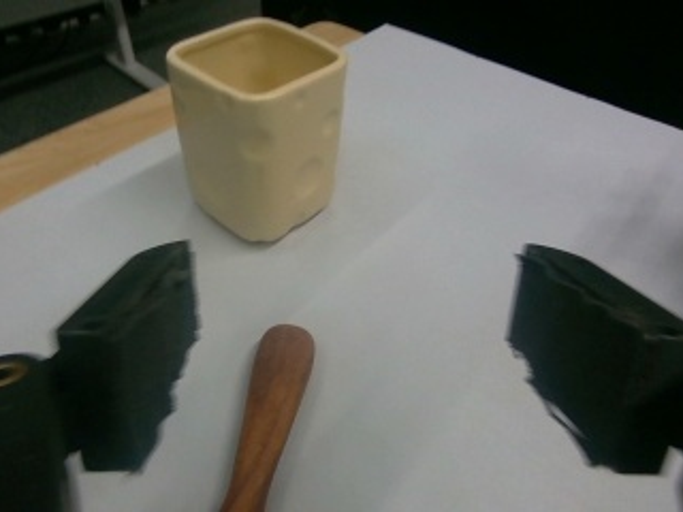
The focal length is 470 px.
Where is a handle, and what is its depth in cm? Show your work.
Pixel: (272, 412)
Opposite edges: (244, 415), (290, 426)
Size in pixels = sqrt((290 - 244)^2 + (426 - 415)^2) = 47 px
Actual size ≈ 2.2 cm
Depth = focal length * actual size / size in pixels = 470 * 2.2 / 47 = 22.0 cm
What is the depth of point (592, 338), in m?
0.07
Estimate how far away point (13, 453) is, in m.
0.05
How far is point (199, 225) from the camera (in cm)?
32.4
